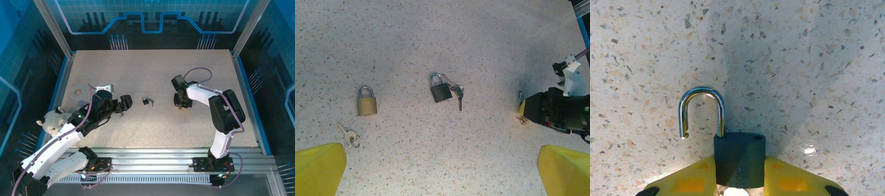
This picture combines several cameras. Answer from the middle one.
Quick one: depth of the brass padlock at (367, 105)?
Roughly 26.8 centimetres
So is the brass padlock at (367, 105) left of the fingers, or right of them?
Left
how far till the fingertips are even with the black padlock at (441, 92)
Roughly 21.9 centimetres
